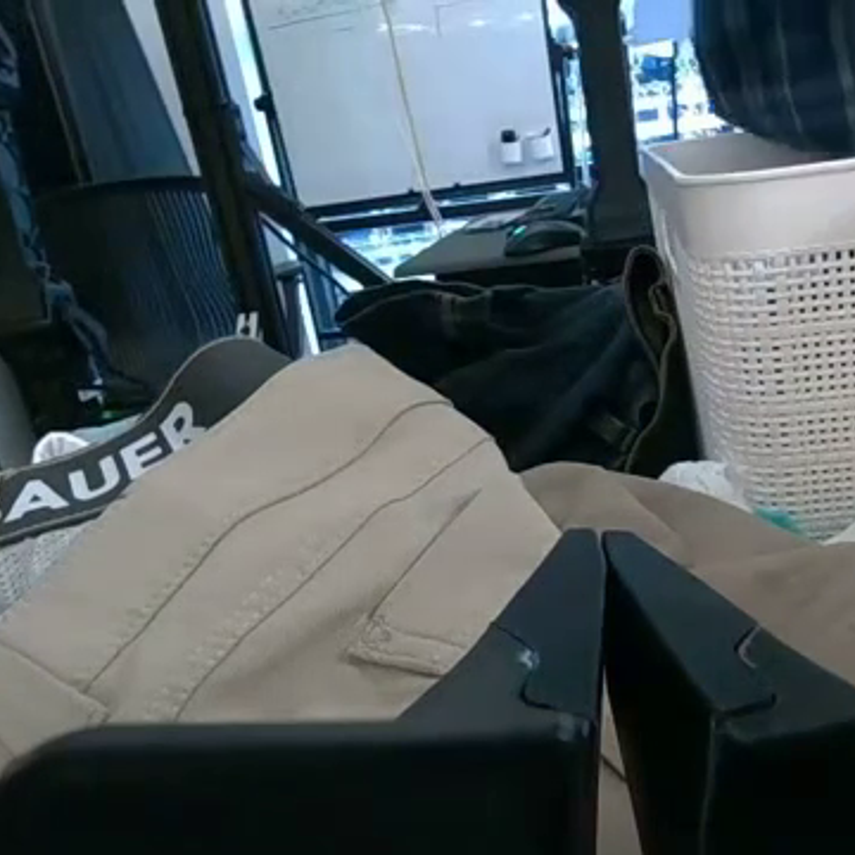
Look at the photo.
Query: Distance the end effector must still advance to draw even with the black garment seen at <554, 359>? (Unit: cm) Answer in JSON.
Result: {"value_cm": 38.1}
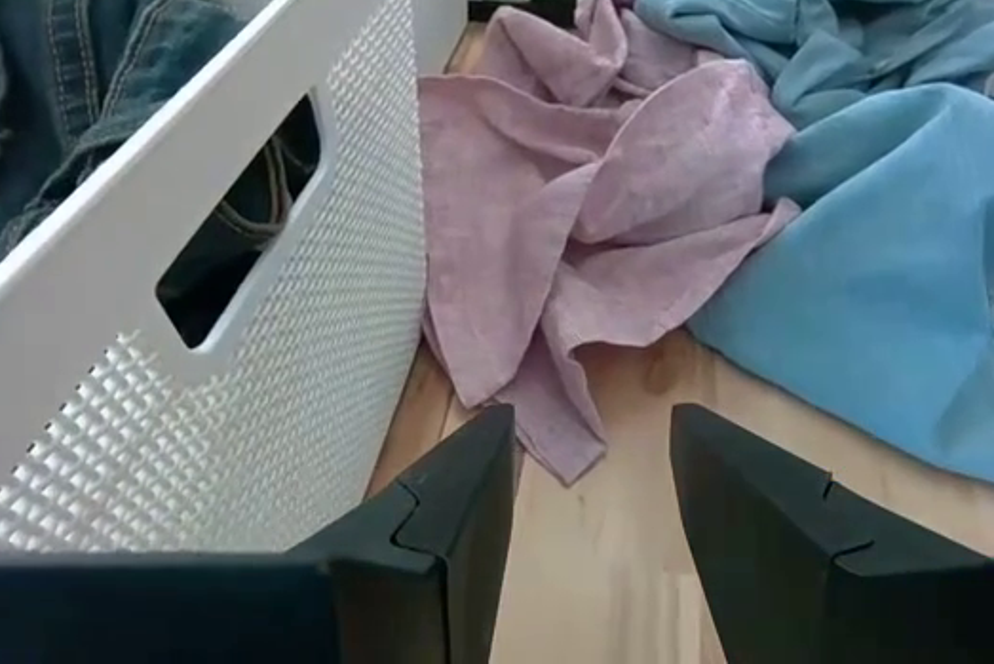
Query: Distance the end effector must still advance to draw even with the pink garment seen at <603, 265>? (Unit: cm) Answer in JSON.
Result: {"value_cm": 22.7}
